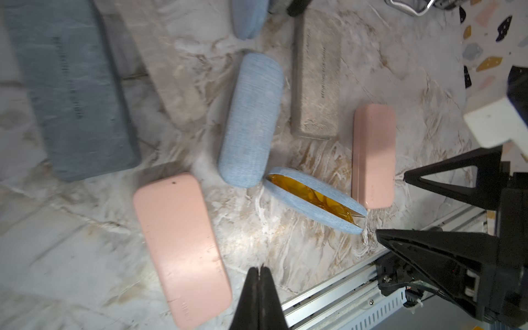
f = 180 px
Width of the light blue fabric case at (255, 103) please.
It measures about 5.8 centimetres.
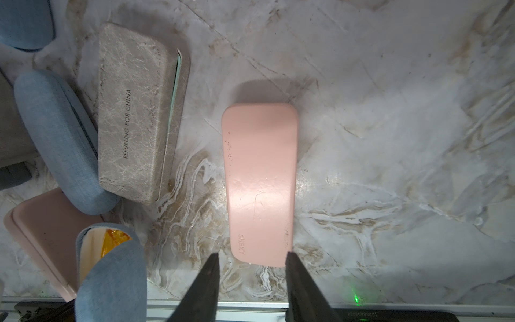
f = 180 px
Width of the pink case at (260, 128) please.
It measures about 6.7 centimetres.
